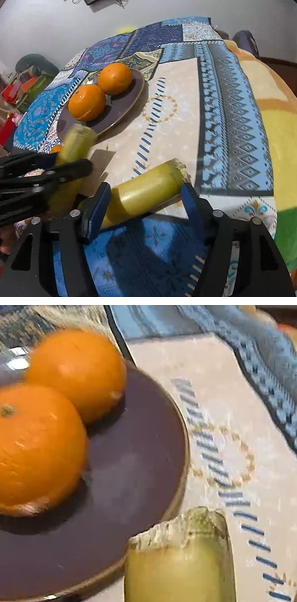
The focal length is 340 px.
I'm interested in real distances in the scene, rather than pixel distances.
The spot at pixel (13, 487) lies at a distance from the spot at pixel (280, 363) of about two hundred seventy-five millimetres.
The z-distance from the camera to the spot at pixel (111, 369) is two hundred three millimetres.
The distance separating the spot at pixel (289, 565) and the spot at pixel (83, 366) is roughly one hundred sixty-three millimetres.
